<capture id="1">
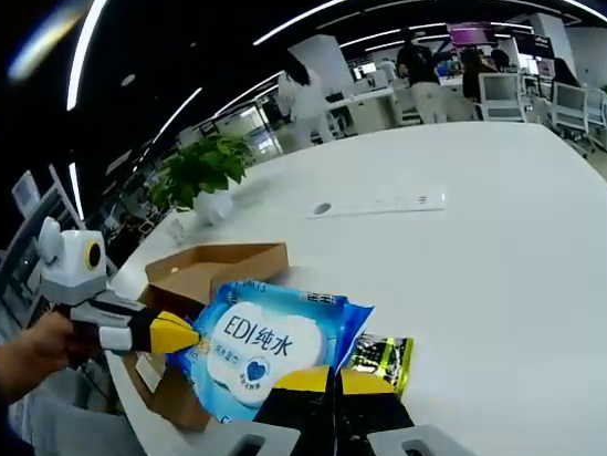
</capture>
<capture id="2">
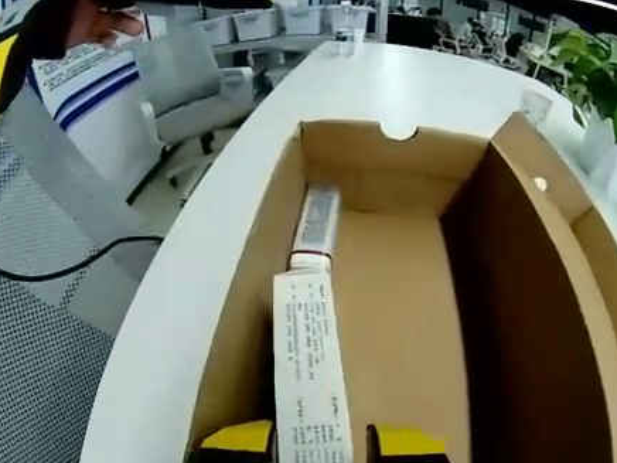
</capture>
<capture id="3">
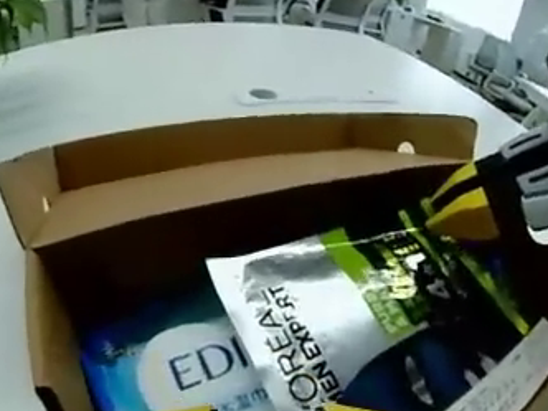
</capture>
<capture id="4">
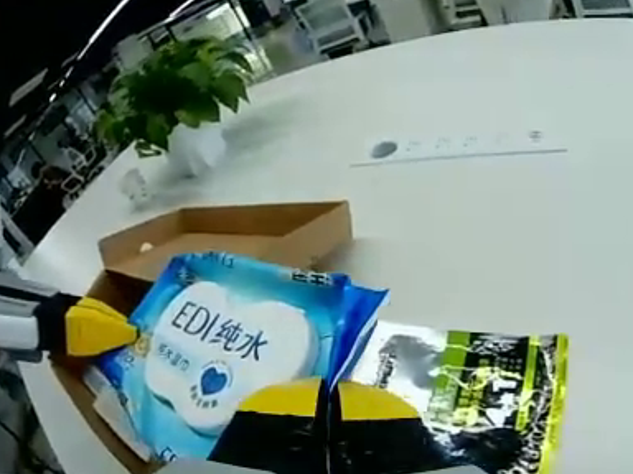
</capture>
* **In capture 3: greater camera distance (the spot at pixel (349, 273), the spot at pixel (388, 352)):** the spot at pixel (349, 273)
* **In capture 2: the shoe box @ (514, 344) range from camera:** 0.13 m
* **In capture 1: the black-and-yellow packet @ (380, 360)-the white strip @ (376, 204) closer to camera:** the black-and-yellow packet
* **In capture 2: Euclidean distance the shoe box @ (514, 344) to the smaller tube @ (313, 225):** 0.16 m
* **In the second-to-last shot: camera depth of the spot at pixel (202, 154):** 0.30 m
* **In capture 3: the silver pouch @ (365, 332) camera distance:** 0.15 m
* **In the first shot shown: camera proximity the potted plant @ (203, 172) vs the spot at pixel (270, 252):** the spot at pixel (270, 252)
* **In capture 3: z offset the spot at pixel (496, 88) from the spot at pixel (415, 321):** 2.98 m
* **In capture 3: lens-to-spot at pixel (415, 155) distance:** 0.28 m
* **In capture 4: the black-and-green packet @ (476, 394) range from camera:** 0.21 m
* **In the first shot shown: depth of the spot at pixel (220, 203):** 0.78 m
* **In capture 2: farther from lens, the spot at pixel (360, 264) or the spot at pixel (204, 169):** the spot at pixel (204, 169)
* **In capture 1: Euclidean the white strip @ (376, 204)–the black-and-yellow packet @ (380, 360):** 0.31 m
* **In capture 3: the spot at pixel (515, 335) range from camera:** 0.16 m
